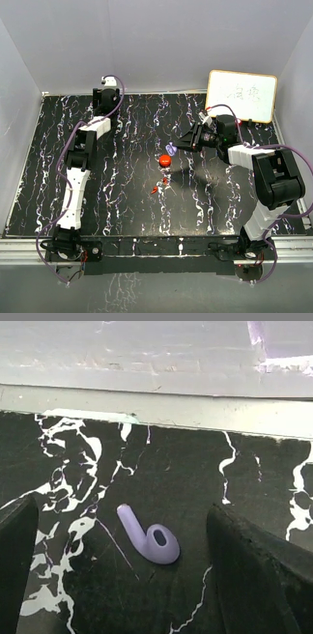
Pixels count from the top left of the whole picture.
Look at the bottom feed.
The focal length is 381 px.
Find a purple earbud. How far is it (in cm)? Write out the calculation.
Position in the image: (148, 539)
Edge pixels: (119, 506), (174, 561)
Size in the image = √((174 - 119)² + (561 - 506)²) = 78 px
Real size ≈ 3.3 cm
Depth = focal length × real size / size in the image = 381 × 3.3 / 78 = 16.1 cm
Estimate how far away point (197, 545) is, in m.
0.15
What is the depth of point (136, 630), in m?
0.14
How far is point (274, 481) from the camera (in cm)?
15.2
